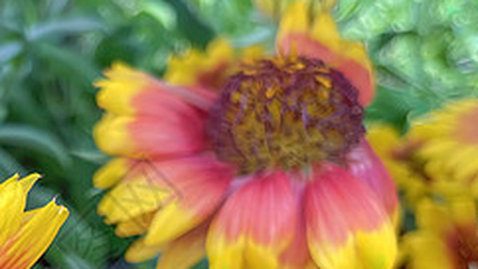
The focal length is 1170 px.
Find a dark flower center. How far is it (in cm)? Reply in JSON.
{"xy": [285, 115], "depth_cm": 24.6}
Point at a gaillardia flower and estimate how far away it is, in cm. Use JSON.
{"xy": [251, 165], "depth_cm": 24.8}
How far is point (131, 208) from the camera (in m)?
0.240
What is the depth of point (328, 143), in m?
0.246
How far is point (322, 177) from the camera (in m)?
0.241
